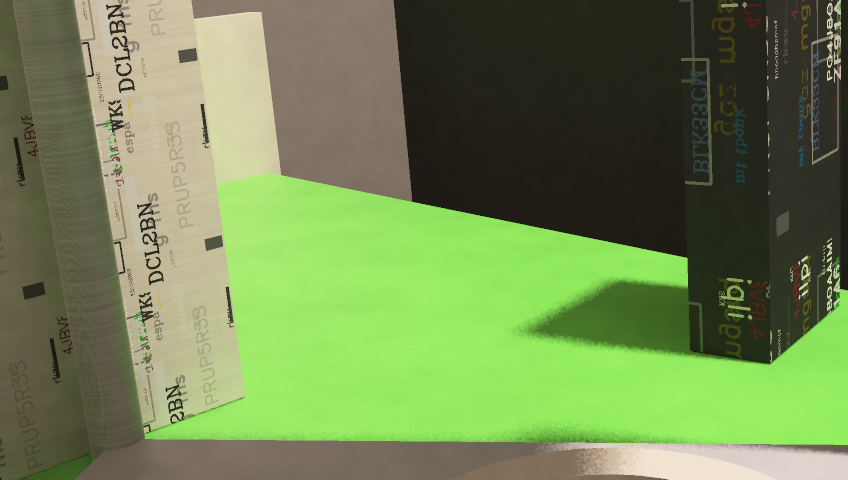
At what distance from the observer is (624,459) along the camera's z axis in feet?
0.979

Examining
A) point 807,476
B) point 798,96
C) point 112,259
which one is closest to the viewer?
point 807,476

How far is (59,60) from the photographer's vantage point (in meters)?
0.415

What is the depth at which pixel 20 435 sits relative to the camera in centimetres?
45.9

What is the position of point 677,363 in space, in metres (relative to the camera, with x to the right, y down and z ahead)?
(0.114, 0.056, 0.521)

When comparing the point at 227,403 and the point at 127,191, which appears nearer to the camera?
the point at 127,191

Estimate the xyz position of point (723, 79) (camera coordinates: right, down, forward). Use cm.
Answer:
(12.7, -6.8, 49.0)

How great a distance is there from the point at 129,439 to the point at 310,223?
406 mm

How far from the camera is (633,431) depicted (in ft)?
1.496

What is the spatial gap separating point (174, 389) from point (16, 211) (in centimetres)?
10.6

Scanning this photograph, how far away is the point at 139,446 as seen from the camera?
0.453m

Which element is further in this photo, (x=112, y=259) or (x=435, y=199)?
(x=435, y=199)

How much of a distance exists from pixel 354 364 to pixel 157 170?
139 mm

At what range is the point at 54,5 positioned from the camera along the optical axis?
41.0 centimetres

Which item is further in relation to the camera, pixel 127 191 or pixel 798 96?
pixel 798 96

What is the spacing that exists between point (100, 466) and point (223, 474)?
0.052 m

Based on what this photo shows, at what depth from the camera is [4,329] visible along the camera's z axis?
0.449 meters

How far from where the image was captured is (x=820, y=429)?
1.454 ft

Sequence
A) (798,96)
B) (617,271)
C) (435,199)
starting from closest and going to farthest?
1. (798,96)
2. (617,271)
3. (435,199)

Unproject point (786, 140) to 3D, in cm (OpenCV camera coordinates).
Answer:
(15.7, -4.3, 50.1)

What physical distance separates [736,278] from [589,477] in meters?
0.242

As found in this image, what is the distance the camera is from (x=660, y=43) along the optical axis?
0.882 m

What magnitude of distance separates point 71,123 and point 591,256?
0.365m
